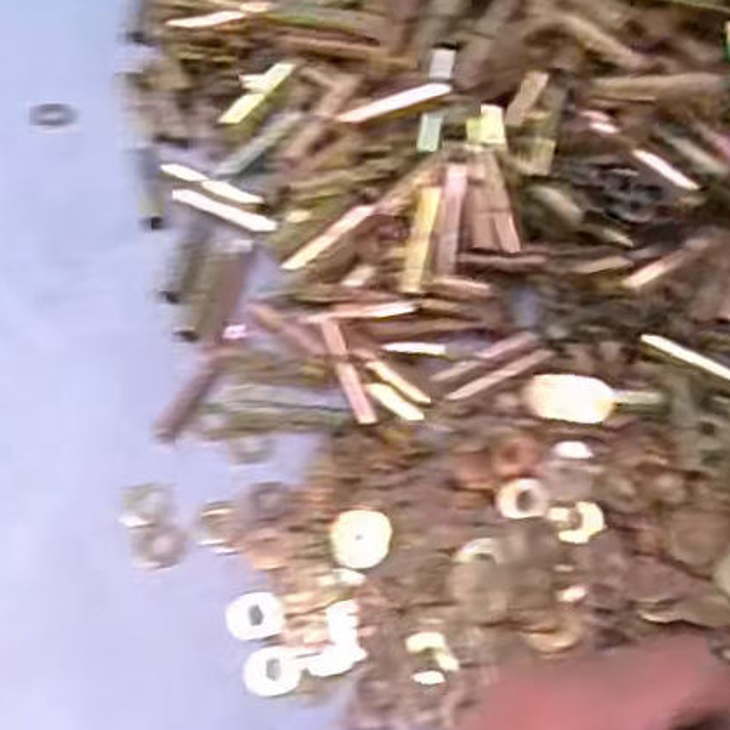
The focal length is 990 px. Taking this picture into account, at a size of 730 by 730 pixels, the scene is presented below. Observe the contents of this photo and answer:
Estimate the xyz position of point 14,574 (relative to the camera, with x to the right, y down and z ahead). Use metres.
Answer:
(-0.120, 0.072, 0.336)

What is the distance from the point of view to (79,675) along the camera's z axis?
0.318 m

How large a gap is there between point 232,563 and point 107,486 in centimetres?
5.5

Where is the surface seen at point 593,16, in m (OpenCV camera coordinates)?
(0.086, -0.132, 0.384)

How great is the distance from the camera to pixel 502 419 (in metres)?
0.376

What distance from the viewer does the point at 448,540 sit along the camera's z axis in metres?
0.350

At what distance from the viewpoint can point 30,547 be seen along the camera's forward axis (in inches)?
13.46

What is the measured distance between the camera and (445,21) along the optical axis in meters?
0.418

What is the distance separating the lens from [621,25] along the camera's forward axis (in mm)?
376

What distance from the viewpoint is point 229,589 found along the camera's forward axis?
34.0 cm

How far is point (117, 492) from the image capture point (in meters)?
0.357

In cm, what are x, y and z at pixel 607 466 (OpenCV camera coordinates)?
(8.8, 3.7, 36.1)

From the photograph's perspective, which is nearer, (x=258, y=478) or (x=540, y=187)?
(x=258, y=478)

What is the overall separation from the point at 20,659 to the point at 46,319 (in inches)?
5.47

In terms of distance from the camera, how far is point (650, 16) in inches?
14.54

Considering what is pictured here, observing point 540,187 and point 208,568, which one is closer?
point 208,568

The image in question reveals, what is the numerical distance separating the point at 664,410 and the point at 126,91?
286 millimetres

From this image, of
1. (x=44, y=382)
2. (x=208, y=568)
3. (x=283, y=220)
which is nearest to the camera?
(x=208, y=568)

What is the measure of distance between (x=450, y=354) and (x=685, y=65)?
5.30 inches

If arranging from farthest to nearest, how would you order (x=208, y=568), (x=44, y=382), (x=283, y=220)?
(x=283, y=220) > (x=44, y=382) > (x=208, y=568)

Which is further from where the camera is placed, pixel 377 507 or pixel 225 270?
pixel 225 270

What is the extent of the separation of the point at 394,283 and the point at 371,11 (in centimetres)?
12.7

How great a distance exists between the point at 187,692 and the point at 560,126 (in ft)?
0.836
